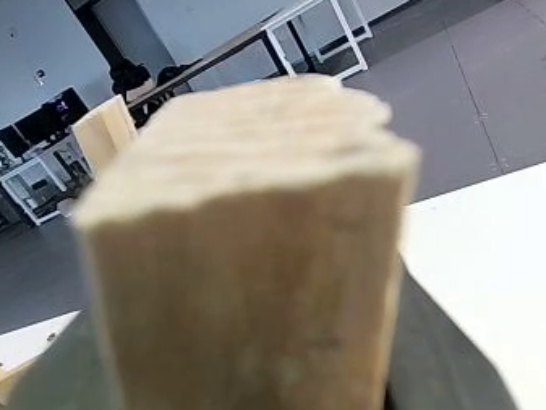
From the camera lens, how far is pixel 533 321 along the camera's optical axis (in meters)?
0.31

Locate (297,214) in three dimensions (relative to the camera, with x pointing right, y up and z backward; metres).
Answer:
(0.002, -0.001, -0.050)

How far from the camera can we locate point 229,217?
0.164ft

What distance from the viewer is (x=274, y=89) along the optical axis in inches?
2.99

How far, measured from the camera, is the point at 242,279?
0.174ft

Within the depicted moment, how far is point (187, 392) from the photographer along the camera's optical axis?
0.06 metres

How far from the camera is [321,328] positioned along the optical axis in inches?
2.19

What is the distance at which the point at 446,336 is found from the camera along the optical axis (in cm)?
7.1

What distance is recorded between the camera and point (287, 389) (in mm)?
59

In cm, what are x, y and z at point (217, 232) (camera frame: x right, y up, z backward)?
(-0.6, -0.3, -5.1)

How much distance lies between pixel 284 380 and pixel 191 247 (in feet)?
0.07

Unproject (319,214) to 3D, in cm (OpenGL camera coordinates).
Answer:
(0.5, -0.1, -5.0)

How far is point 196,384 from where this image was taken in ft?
0.19
